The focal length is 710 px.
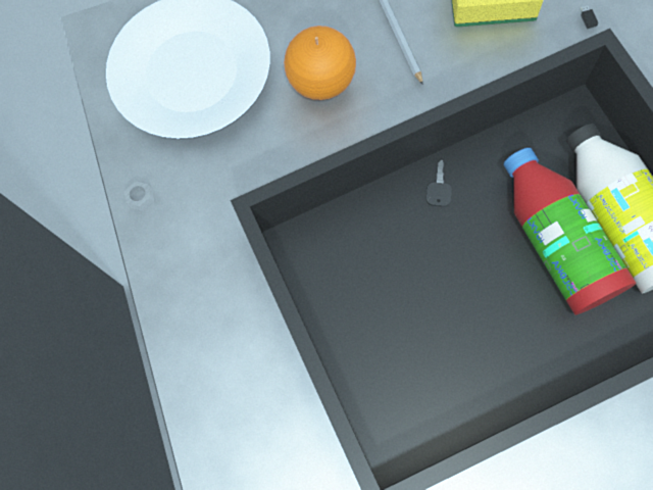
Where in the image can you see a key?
(439, 190)

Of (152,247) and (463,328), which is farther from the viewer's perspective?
(152,247)

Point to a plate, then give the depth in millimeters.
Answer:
(188, 66), 789 millimeters

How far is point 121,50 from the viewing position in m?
0.788

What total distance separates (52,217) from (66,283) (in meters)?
0.519

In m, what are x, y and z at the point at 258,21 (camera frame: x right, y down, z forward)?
(-0.077, -0.252, 0.806)

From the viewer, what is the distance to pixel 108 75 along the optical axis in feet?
2.542

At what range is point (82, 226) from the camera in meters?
1.759

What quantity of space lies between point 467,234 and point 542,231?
0.260 feet

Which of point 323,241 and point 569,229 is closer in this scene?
point 569,229

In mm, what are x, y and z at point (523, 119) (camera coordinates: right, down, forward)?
(205, -130, 742)

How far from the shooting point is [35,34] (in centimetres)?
194.8

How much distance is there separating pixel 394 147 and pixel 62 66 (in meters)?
1.500

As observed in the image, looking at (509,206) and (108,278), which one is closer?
(509,206)

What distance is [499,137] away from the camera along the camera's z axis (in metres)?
0.738

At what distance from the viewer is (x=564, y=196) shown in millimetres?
650

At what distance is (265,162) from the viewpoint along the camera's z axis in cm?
75.1

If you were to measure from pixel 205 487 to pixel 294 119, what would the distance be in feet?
1.247

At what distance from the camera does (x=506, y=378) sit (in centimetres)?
66.1

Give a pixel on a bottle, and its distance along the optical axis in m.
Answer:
(565, 235), 0.640 m
